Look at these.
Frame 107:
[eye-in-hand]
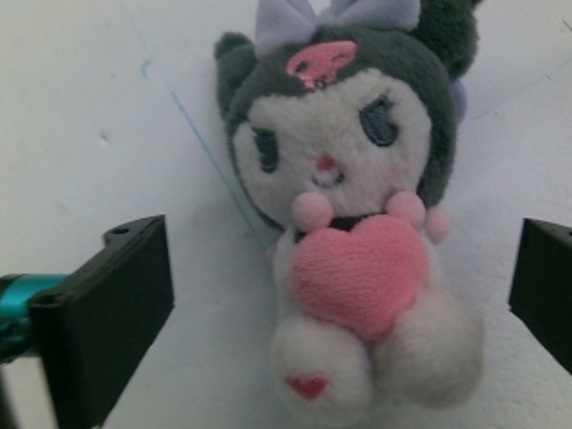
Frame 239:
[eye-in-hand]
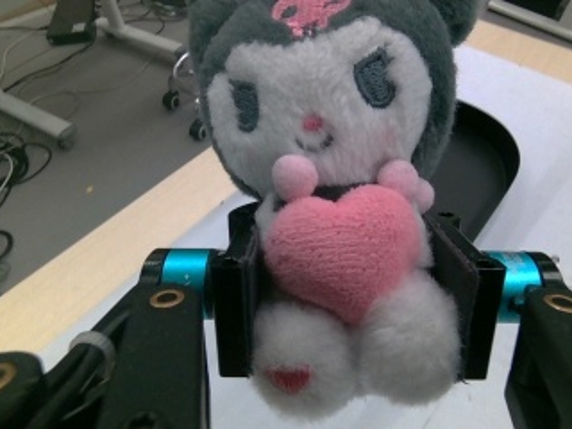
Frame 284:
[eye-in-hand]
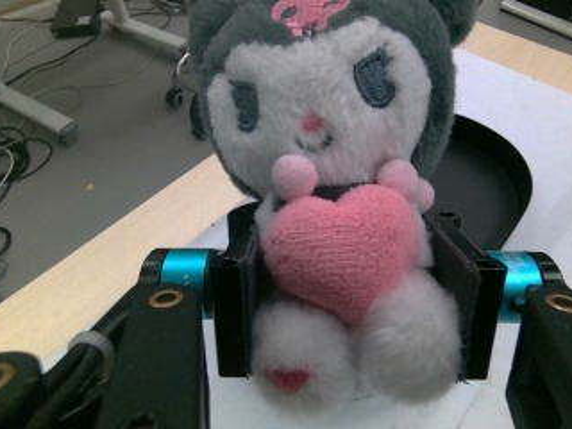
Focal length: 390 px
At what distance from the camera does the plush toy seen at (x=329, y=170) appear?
Around 6.6 cm.
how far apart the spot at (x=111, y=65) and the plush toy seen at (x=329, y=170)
Around 191.1 cm.
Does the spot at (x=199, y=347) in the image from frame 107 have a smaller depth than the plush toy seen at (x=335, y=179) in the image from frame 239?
No.
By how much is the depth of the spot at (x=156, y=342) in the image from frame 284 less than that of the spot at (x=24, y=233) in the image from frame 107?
9.2 cm.
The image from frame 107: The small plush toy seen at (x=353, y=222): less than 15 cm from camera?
Yes.
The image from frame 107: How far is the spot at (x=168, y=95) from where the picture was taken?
Around 15.8 cm.
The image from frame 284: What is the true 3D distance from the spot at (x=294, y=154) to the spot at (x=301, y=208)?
Around 1.0 cm.
